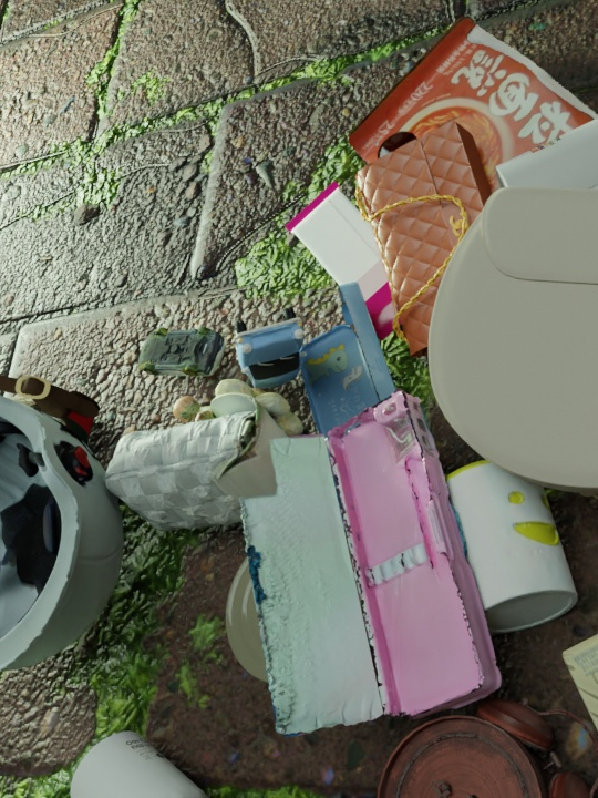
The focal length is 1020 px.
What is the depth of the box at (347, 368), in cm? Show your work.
Opposite edges: (339, 287), (375, 404)
True span ~ 10.7 cm
Span in the image = sqrt((375 - 339)**2 + (404 - 287)**2) = 122 px
Distance = focal length * true span / span in the image = 1020 * 10.7 / 122 = 89.5 cm
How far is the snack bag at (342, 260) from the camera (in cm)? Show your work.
Opposite edges: (295, 215), (392, 327)
True span ~ 14.2 cm
Span in the image = sqrt((392 - 295)**2 + (327 - 215)**2) = 148 px
Distance = focal length * true span / span in the image = 1020 * 14.2 / 148 = 97.9 cm
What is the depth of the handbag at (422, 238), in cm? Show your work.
Opposite edges: (367, 162), (421, 353)
True span ~ 17.0 cm
Span in the image = sqrt((421 - 367)**2 + (353 - 162)**2) = 198 px
Distance = focal length * true span / span in the image = 1020 * 17.0 / 198 = 87.6 cm
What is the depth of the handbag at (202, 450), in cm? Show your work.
Opposite edges: (126, 505), (294, 414)
True span ~ 17.0 cm
Span in the image = sqrt((294 - 126)**2 + (505 - 414)**2) = 191 px
Distance = focal length * true span / span in the image = 1020 * 17.0 / 191 = 90.8 cm
